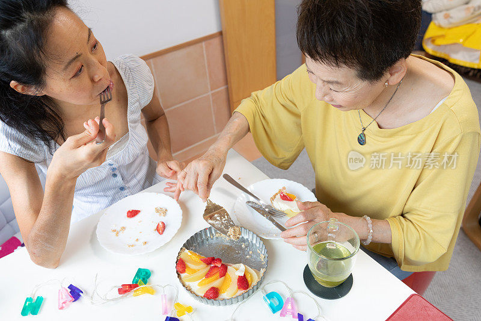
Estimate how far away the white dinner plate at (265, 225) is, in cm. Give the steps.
Opposite edges: (294, 181), (248, 229)
Physical size ~ 20.2 cm
Size in the image = sqrt((294 - 248)**2 + (229 - 181)**2) = 66 px
Focal length ~ 370 px
Distance = focal length * physical size / size in the image = 370 * 20.2 / 66 = 113.2 cm
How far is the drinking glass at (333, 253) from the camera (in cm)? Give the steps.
Opposite edges: (332, 220), (332, 287)
Physical size ~ 16.0 cm
Size in the image = 287 - 220 = 67 px
Distance = focal length * physical size / size in the image = 370 * 16.0 / 67 = 88.4 cm
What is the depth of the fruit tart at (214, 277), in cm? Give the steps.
Opposite edges: (176, 261), (258, 282)
Physical size ~ 20.7 cm
Size in the image = sqrt((258 - 176)**2 + (282 - 261)**2) = 85 px
Distance = focal length * physical size / size in the image = 370 * 20.7 / 85 = 90.1 cm
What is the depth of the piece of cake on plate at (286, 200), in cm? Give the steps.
Opposite edges: (274, 193), (298, 212)
Physical size ~ 9.3 cm
Size in the image = sqrt((298 - 274)**2 + (212 - 193)**2) = 31 px
Distance = focal length * physical size / size in the image = 370 * 9.3 / 31 = 111.0 cm
